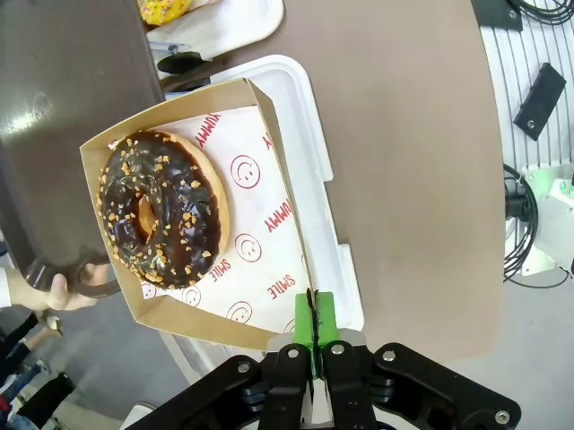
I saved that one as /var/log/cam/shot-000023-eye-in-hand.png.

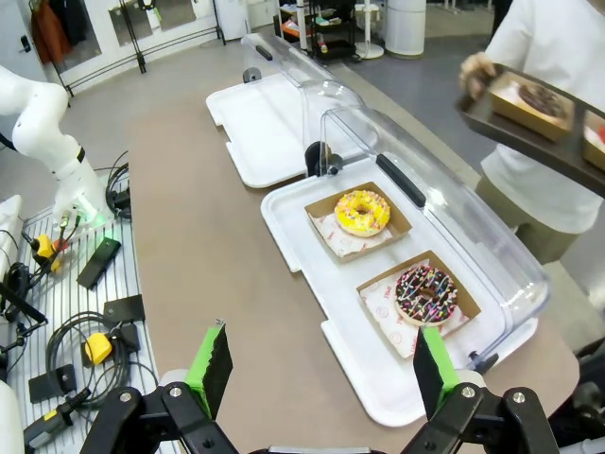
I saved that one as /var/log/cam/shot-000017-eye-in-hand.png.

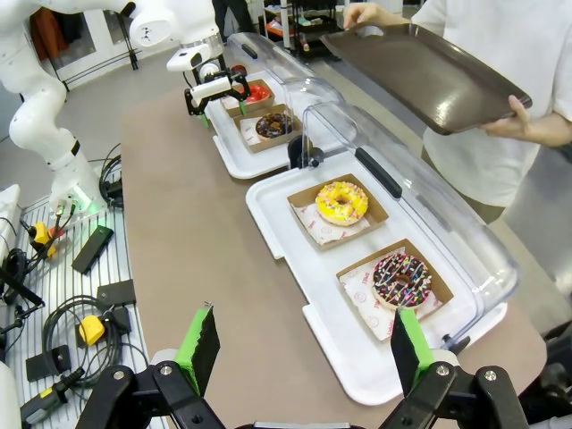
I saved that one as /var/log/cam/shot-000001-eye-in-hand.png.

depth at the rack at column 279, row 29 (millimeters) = 2700
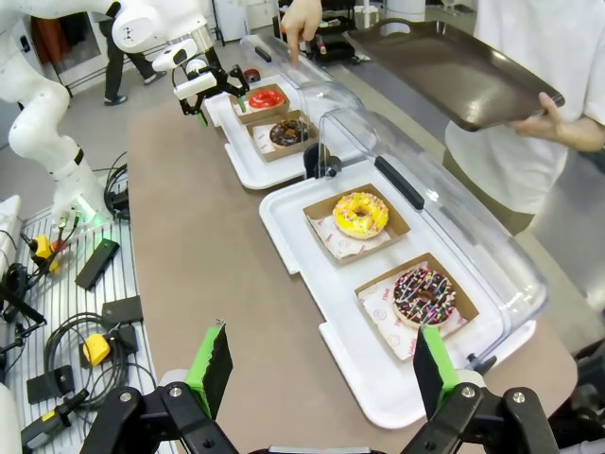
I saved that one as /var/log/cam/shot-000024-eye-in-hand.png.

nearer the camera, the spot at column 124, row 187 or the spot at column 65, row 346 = spot at column 65, row 346
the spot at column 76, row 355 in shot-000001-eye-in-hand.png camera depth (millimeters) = 590
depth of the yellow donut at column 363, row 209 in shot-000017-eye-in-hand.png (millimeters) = 591
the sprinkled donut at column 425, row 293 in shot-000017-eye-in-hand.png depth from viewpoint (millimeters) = 463
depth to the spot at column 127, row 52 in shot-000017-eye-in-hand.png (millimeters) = 3030
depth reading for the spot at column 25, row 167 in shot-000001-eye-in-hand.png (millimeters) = 2258
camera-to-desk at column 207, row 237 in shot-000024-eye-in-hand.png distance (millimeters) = 611
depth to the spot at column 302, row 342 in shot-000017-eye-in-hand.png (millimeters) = 478
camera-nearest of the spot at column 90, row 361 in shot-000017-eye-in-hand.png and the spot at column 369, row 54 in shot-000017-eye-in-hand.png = spot at column 90, row 361 in shot-000017-eye-in-hand.png
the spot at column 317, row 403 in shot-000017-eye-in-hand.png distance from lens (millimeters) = 421
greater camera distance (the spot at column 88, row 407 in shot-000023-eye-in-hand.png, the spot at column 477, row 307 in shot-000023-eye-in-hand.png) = spot at column 88, row 407 in shot-000023-eye-in-hand.png
